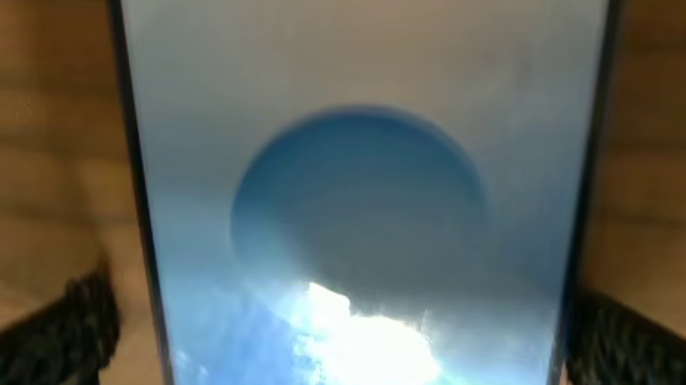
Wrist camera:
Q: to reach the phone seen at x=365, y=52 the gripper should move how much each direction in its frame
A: Along the gripper's own axes, the phone is offset from the fingertips by 5 mm to the right, 53 mm up and 1 mm forward.
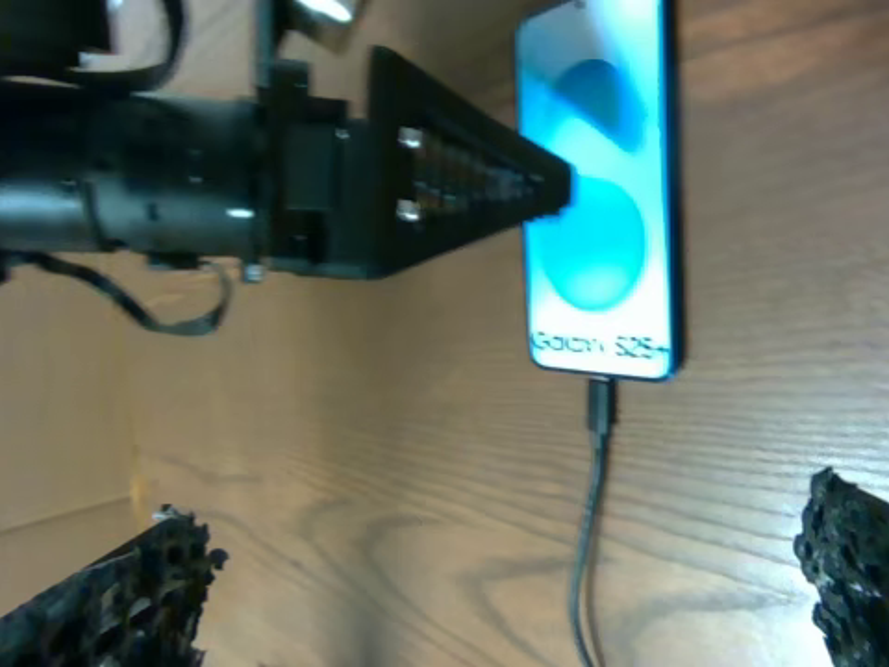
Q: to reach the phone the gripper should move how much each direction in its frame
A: Along the gripper's own axes, the phone is offset from the fingertips by 46 mm to the right, 76 mm up and 189 mm forward.
